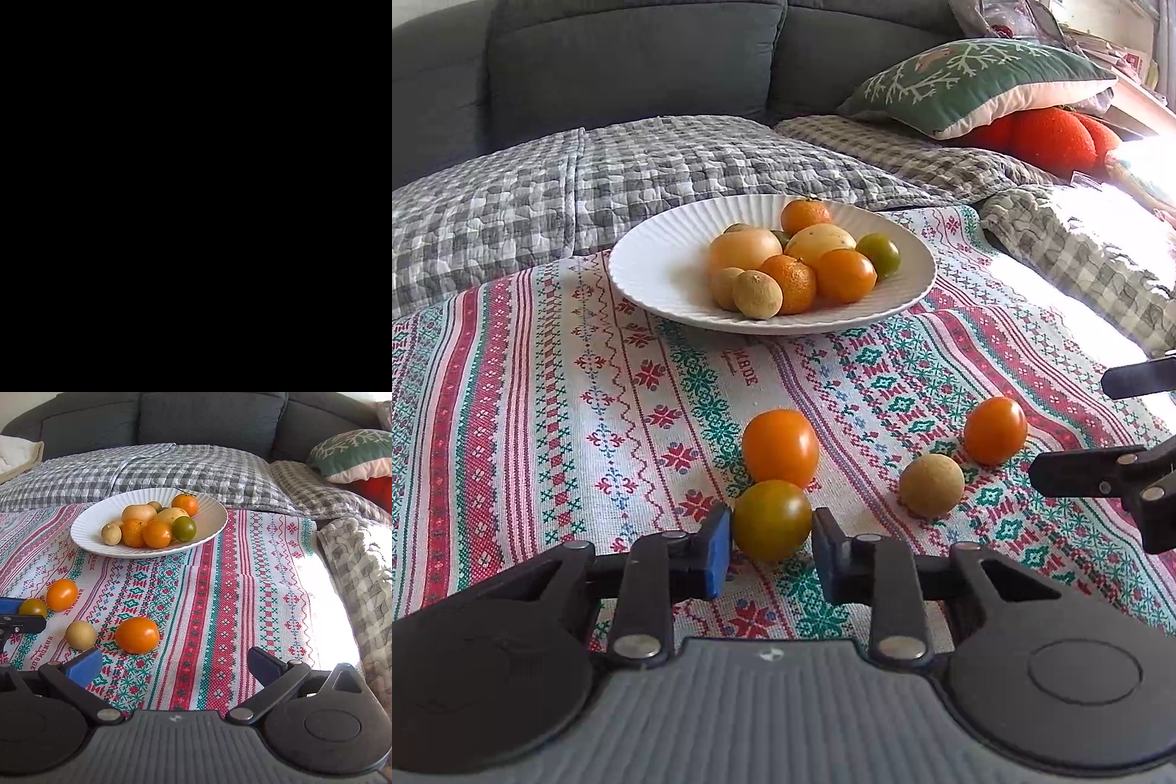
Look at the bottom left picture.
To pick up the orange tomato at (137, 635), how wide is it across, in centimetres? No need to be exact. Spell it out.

Four centimetres

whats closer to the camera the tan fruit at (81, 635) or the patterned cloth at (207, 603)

The tan fruit

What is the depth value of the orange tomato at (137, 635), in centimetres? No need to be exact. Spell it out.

Seventeen centimetres

